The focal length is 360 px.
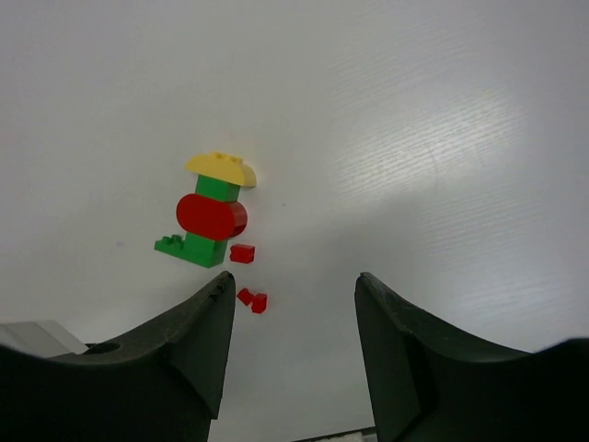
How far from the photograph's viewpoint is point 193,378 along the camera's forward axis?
0.289 feet

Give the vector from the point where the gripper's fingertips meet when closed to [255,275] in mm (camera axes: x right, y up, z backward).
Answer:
(-42, -29, -215)

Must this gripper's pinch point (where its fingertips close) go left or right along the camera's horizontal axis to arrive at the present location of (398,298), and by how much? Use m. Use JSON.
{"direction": "right", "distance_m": 0.032}

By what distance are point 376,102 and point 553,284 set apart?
21.5cm

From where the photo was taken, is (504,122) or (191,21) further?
(191,21)

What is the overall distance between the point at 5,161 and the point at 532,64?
0.562m

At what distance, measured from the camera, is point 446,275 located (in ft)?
1.051

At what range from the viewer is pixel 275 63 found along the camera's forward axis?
13.35 inches

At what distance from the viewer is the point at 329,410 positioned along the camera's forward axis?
1.177 feet

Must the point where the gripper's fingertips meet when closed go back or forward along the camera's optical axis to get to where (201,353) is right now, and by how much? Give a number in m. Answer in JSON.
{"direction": "back", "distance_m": 0.054}

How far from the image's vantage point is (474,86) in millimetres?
301

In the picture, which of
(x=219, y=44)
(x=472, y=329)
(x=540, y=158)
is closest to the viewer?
(x=540, y=158)

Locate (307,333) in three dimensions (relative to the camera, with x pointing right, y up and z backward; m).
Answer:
(0.009, -0.109, -0.356)

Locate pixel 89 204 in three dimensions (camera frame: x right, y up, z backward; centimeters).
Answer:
(-23.6, 2.1, -40.5)

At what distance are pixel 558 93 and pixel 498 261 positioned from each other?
143mm

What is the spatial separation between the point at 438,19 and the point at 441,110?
7.6cm

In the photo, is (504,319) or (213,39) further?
(213,39)

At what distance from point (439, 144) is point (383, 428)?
0.262m

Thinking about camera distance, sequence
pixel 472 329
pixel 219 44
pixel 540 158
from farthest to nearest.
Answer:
1. pixel 219 44
2. pixel 472 329
3. pixel 540 158

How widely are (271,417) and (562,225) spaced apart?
0.327 m

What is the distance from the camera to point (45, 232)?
16.70 inches

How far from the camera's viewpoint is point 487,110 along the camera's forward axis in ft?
0.986

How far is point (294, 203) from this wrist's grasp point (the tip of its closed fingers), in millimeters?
202

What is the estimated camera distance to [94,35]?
1.258 feet

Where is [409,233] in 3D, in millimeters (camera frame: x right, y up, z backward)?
(100, -9, -325)

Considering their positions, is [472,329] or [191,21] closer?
[472,329]

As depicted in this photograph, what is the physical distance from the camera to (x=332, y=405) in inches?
14.07
